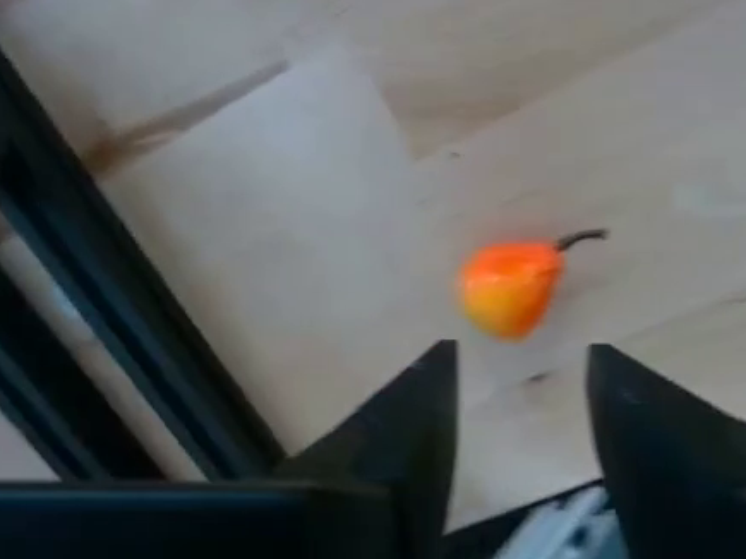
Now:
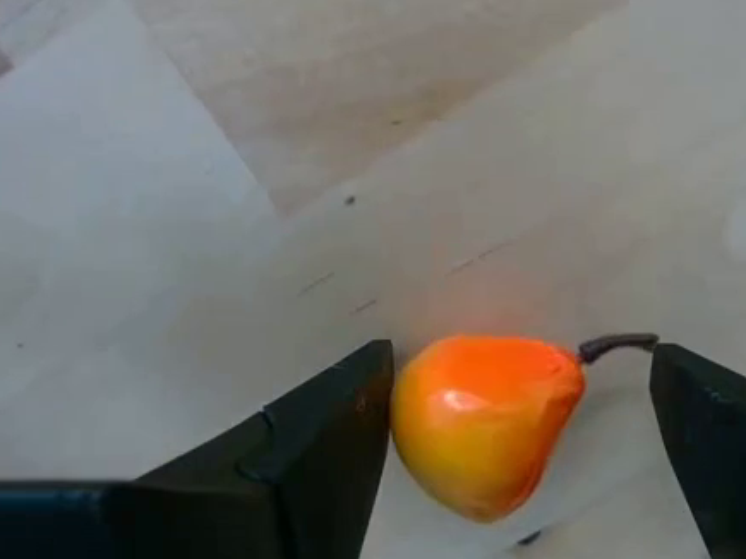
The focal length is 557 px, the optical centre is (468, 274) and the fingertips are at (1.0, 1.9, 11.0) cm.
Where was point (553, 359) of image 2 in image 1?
[542, 251]
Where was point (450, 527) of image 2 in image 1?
[483, 343]
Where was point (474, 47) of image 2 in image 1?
[536, 74]
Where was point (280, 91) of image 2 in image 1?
[425, 92]
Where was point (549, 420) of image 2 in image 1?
[539, 283]
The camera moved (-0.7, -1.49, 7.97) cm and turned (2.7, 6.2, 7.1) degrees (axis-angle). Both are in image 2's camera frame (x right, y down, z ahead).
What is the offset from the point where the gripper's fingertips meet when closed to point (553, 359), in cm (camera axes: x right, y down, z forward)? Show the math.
Same point in image 1: (542, 251)
Lens distortion: small
Without the rotation = (542, 251) rotated by (-2.7, -6.2, -7.1) degrees = (480, 272)
Disparity in y = 272 - 359 = -87 px
Pixels from centre = 272 - 274 = -2 px
Depth = (focal length × move down - pixels from centre × move ahead) / disparity = (557 × (-1.49) - (-2) × 7.97) / (-87) = (-829.93 - (-15.94)) / (-87) = -813.99 / (-87) = 9.4 cm
Right of the camera = (x - centre x) × depth / focal length = (553 - 468) × 9.4 / 557 = 1.4 cm
Down from the camera = (y - centre y) × depth / focal length = (359 - 274) × 9.4 / 557 = 1.4 cm
Offset = (right, down, depth) - fingertips = (1.4, 1.4, 9.4) - (1.0, 1.9, 11.0) = (0.4, -0.5, -1.6) cm
Between the fingers? yes
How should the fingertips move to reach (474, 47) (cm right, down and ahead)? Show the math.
Same point in image 1: (536, 74)
Lens distortion: small
Without the rotation = (536, 74) rotated by (-2.7, -6.2, -7.1) degrees = (452, 101)
Disparity in y = 101 - 47 = 54 px
Pixels from centre = 101 - 274 = -173 px
Depth = (focal length × move down - pixels from centre × move ahead) / disparity = (557 × (-1.49) - (-173) × 7.97) / 54 = (-829.93 - (-1378.81)) / 54 = 548.88 / 54 = 10.2 cm
Right of the camera = (x - centre x) × depth / focal length = (474 - 468) × 10.2 / 557 = 0.1 cm
Down from the camera = (y - centre y) × depth / focal length = (47 - 274) × 10.2 / 557 = -4.2 cm
Offset = (right, down, depth) - fingertips = (0.1, -4.2, 10.2) - (1.0, 1.9, 11.0) = (-0.9, -6.1, -0.8) cm
Between the fingers? no
